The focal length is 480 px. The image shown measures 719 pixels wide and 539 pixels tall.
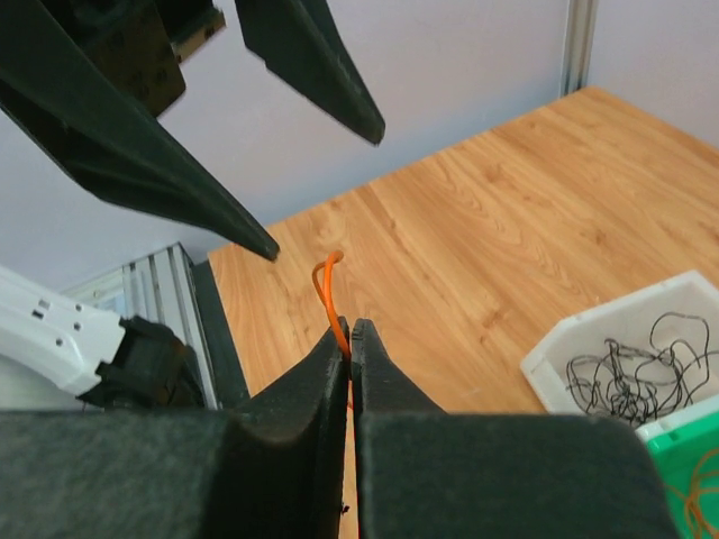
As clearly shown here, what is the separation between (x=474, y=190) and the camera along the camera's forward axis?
0.702 metres

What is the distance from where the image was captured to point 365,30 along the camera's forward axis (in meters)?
0.657

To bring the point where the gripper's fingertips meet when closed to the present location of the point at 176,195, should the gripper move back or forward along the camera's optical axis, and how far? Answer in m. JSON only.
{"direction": "forward", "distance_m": 0.026}

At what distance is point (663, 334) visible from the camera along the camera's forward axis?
1.464 feet

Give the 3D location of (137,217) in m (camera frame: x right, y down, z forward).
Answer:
(-0.320, -0.076, 0.706)

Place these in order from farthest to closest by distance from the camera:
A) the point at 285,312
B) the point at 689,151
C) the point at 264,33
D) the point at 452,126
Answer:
1. the point at 452,126
2. the point at 689,151
3. the point at 285,312
4. the point at 264,33

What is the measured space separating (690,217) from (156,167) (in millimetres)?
644

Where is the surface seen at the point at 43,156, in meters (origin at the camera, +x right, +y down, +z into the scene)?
(-0.392, -0.140, 0.605)

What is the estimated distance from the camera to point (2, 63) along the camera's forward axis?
0.118 meters

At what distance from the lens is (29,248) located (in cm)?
67.2

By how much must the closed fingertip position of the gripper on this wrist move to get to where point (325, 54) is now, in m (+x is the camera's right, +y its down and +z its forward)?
(-0.011, -0.098, 0.029)

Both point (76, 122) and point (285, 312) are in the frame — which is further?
point (285, 312)

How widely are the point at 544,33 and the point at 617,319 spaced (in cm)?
54.3

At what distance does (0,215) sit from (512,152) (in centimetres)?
71.8

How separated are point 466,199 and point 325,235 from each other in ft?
0.691

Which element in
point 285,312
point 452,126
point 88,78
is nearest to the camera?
point 88,78

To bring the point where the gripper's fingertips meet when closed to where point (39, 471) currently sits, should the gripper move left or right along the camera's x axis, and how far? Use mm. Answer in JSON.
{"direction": "left", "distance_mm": 20}

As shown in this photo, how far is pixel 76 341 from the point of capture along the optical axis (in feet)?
1.316

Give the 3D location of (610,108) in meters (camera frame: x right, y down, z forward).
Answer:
(0.409, -0.262, 0.766)

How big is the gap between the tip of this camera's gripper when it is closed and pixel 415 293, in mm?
452

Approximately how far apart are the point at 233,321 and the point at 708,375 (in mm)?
515

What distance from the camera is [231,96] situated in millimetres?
641

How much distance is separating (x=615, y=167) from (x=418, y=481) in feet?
2.465

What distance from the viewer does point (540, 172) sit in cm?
69.7

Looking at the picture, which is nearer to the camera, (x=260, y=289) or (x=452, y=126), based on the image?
(x=260, y=289)

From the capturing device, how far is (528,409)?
46.9cm
